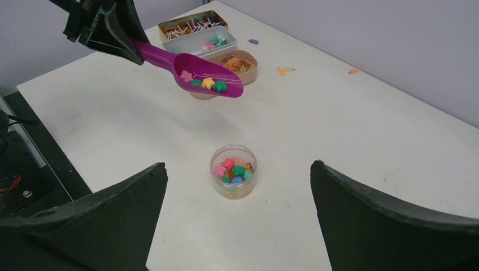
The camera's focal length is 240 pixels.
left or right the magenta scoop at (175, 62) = left
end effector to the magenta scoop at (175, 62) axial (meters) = 0.246
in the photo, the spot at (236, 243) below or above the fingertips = below
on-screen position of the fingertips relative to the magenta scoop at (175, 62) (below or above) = below
